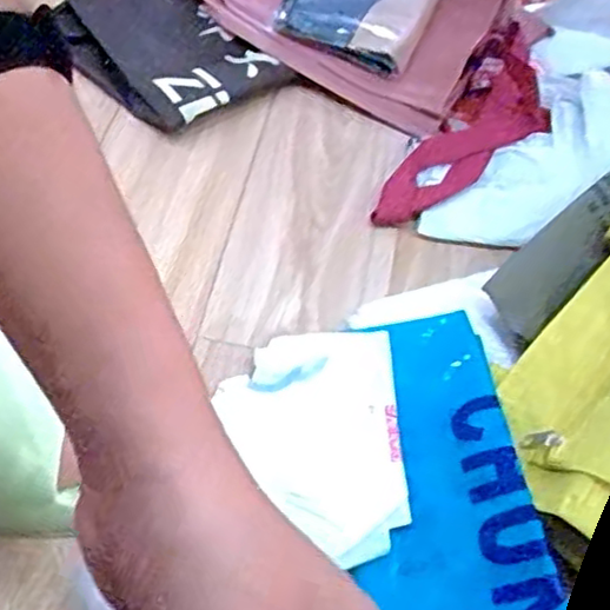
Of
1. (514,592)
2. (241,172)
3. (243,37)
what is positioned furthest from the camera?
(243,37)

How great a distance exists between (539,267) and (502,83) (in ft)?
0.69

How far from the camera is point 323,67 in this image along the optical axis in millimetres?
681

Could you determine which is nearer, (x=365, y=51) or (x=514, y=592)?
(x=514, y=592)

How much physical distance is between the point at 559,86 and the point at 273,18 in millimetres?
259

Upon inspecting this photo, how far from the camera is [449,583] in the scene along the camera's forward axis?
0.42 metres

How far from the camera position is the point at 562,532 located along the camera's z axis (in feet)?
1.33

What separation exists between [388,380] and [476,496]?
0.287ft

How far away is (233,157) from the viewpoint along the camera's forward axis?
633mm

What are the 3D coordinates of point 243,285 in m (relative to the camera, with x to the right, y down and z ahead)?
(-0.046, -0.014, 0.577)

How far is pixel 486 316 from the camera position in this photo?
537mm

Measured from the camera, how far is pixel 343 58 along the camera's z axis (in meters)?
0.68

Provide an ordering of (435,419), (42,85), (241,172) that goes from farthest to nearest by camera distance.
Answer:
(241,172) → (435,419) → (42,85)

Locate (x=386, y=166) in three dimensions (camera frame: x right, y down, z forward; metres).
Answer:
(0.067, -0.114, 0.643)

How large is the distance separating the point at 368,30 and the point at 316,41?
0.05 m

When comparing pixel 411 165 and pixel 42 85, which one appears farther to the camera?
pixel 411 165

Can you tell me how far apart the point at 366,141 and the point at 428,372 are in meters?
0.25

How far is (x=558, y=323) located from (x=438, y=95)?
0.26m

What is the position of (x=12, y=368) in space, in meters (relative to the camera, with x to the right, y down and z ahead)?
(-0.163, 0.035, 0.432)

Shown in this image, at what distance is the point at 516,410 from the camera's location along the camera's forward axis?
18.70 inches

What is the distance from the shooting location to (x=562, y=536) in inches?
15.90

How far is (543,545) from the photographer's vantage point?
0.41 m

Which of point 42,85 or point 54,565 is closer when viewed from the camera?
point 42,85
